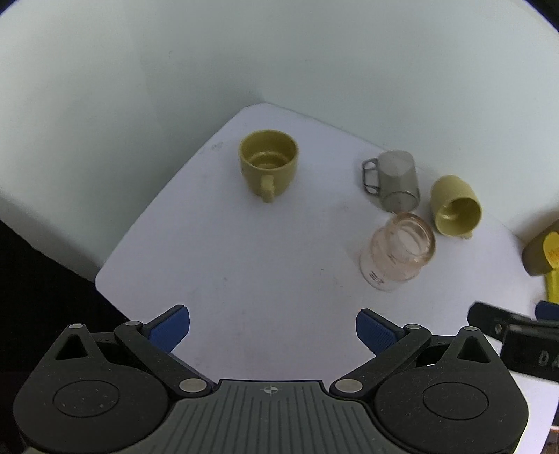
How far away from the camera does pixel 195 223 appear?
410mm

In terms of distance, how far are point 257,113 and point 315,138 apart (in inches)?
5.78

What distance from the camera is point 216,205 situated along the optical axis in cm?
42.2

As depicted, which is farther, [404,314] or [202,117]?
[202,117]

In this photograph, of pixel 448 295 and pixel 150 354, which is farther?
pixel 448 295

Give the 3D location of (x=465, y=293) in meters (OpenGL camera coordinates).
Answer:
(0.328, -0.073, -0.339)

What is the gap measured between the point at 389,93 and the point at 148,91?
0.683 metres

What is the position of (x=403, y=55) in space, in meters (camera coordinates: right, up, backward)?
(0.227, 0.325, -0.304)

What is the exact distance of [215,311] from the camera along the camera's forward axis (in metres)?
0.350

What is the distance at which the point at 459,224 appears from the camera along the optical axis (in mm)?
372

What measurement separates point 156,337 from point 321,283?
0.290 meters

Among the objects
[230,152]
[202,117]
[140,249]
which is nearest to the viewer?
[140,249]

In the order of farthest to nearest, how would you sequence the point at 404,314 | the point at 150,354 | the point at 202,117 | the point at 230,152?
the point at 202,117 > the point at 230,152 > the point at 404,314 > the point at 150,354

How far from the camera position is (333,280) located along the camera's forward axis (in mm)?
362

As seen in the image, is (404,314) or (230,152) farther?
(230,152)

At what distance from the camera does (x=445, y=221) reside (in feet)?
1.260

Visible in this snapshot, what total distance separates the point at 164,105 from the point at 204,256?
648 mm

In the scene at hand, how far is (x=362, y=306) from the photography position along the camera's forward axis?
345 millimetres

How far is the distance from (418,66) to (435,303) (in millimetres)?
392

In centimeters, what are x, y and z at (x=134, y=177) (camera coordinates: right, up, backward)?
(-45.9, 24.7, -79.8)

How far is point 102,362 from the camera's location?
0.062m

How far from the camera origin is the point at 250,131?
49.7 centimetres

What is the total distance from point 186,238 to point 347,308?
0.869 ft
